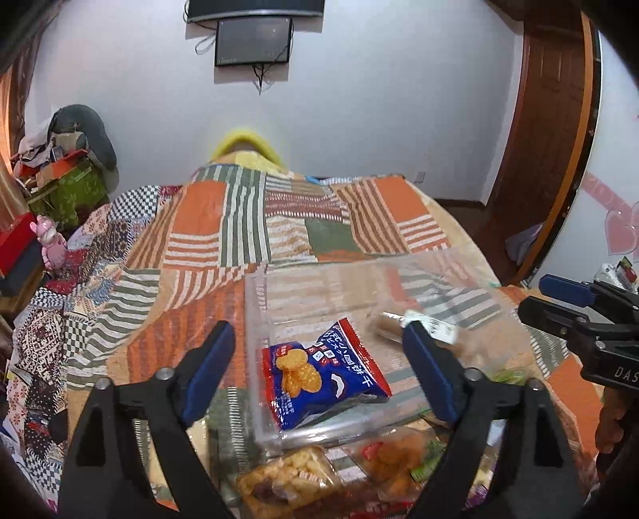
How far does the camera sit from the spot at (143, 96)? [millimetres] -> roughly 881 millimetres
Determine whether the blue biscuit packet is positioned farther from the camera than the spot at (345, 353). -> no
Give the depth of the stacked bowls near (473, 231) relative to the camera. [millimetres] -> can't see any stacked bowls
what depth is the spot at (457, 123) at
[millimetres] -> roughly 1436 millimetres
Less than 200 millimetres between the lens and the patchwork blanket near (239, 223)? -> no
